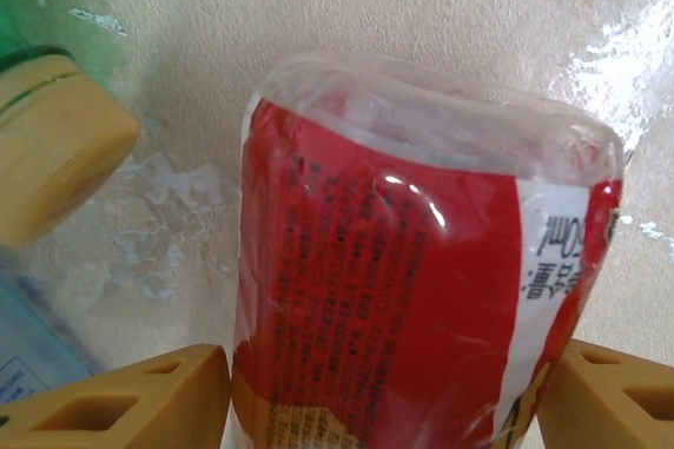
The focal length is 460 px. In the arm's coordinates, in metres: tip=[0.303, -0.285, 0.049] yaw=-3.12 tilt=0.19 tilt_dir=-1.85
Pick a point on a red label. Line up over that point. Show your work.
Red label: pixel (413, 289)
Where the gripper would land: (376, 359)
Offset right in the image ≈ 0.004 m
Offset up in the image ≈ 0.029 m
Image right, in the arm's axes = (cos(yaw), sin(yaw)) = (cos(-3.12), sin(-3.12)) = (-1.000, -0.022)
Image up, in the arm's axes = (-sin(yaw), cos(yaw)) = (0.022, -1.000)
Move = offset right * image right + offset up * image up = 0.004 * (-1.000, -0.022) + 0.029 * (0.022, -1.000) = (-0.003, -0.029) m
New position = tip + move = (0.303, -0.285) + (-0.003, -0.029) = (0.300, -0.314) m
Distance to move = sqrt((-0.003)^2 + (-0.029)^2) = 0.029 m
Already lined up (within 0.02 m)? 0.029 >= 0.02, so no
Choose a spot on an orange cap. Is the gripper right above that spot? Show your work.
Orange cap: pixel (53, 159)
Where the gripper would land: (376, 359)
Offset right in the image ≈ -0.050 m
Offset up in the image ≈ 0.044 m
Image right, in the arm's axes = (cos(yaw), sin(yaw)) = (cos(-3.12), sin(-3.12)) = (-1.000, -0.022)
Image up, in the arm's axes = (-sin(yaw), cos(yaw)) = (0.022, -1.000)
Move = offset right * image right + offset up * image up = -0.050 * (-1.000, -0.022) + 0.044 * (0.022, -1.000) = (0.051, -0.043) m
New position = tip + move = (0.303, -0.285) + (0.051, -0.043) = (0.354, -0.328) m
Distance to move = sqrt(0.051^2 + (-0.043)^2) = 0.067 m
Lined up (within 0.02 m)? 0.067 >= 0.02, so no
